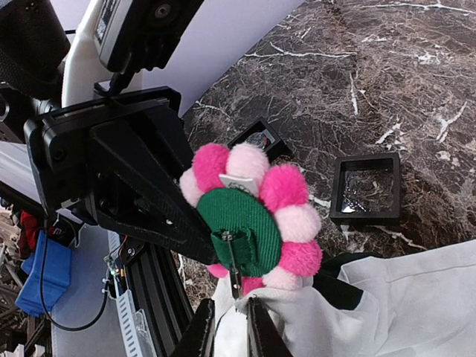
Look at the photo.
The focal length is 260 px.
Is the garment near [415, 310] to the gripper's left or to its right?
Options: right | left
right
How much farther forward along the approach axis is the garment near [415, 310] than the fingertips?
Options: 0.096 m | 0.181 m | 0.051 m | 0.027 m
0.027 m
